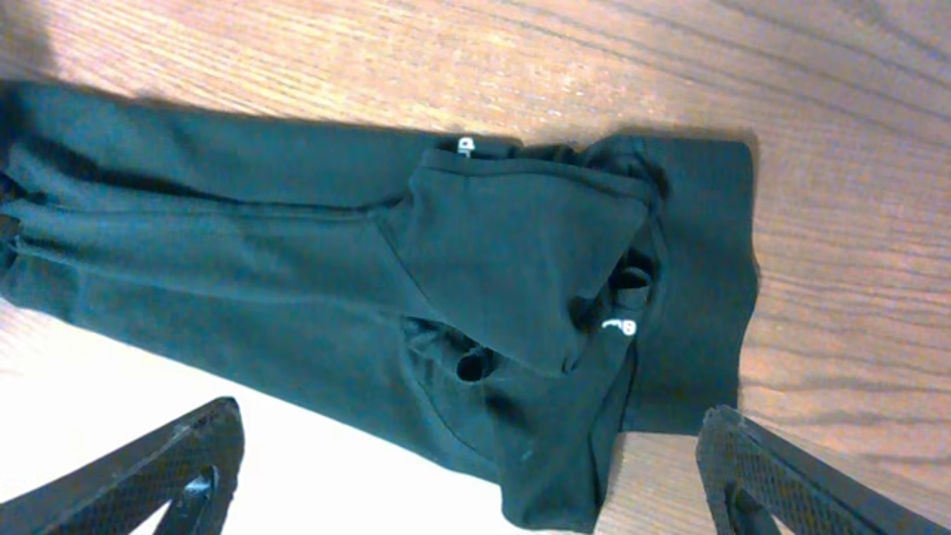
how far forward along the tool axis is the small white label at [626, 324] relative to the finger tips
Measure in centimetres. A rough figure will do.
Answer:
17 centimetres
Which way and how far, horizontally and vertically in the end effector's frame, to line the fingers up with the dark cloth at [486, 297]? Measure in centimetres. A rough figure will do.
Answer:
1 centimetre right and 7 centimetres down
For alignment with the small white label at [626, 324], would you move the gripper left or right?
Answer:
Right
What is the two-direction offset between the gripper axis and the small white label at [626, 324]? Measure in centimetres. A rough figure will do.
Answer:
9 centimetres right and 8 centimetres down
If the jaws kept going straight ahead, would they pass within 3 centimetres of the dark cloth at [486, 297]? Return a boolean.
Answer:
False
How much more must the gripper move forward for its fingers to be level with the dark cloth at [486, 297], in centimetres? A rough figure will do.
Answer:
18 centimetres
